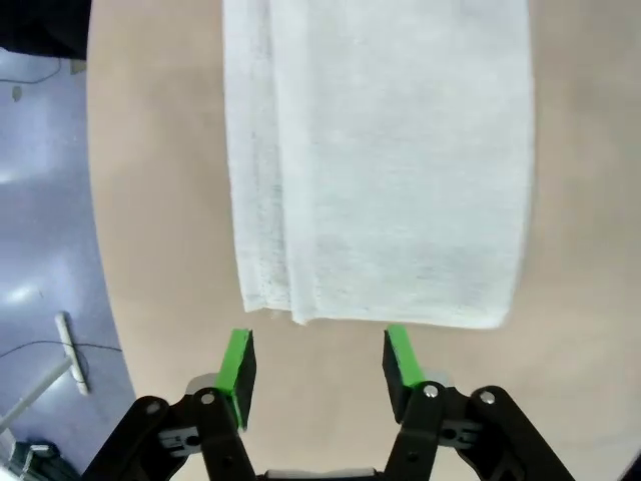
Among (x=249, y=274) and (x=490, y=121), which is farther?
(x=249, y=274)

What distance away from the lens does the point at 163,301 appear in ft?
0.879

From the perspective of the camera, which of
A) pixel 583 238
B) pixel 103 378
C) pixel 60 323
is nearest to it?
pixel 583 238

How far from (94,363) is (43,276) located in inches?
20.01

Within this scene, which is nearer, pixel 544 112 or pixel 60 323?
pixel 544 112

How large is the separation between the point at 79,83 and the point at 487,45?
145.5cm

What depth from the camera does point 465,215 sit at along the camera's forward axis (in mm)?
216

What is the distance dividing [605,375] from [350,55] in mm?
337

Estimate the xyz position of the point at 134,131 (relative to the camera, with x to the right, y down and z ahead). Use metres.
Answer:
(-0.130, -0.081, 0.226)

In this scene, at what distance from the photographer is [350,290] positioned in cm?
24.3

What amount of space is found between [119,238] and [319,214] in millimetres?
160

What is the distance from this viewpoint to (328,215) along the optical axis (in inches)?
8.97

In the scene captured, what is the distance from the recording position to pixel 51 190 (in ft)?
4.087

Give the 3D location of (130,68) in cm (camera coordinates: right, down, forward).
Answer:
(-13.3, -12.5, 21.0)

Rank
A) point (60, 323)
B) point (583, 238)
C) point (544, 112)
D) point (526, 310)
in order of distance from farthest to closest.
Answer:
point (60, 323) → point (526, 310) → point (583, 238) → point (544, 112)

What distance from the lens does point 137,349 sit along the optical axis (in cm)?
29.1

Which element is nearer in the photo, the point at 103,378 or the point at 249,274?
the point at 249,274

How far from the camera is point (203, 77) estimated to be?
208 mm

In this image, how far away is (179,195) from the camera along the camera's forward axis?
0.237 metres

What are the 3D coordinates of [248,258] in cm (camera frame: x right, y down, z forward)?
(-4.8, 0.8, 24.5)

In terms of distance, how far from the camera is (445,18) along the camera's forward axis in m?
0.176

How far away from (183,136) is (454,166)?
0.571ft

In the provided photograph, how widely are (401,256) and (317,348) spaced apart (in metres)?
0.093
